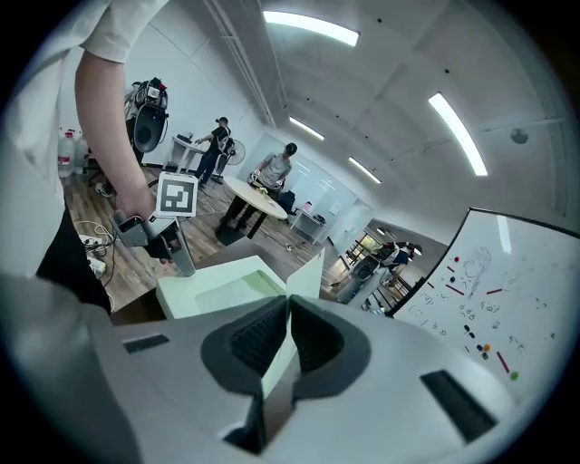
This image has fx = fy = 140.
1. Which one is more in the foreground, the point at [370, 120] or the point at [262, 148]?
The point at [370, 120]
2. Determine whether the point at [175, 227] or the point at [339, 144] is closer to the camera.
The point at [175, 227]
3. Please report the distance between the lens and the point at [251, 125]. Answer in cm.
Approximately 365 centimeters
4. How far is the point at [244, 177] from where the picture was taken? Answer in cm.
Approximately 474 centimeters
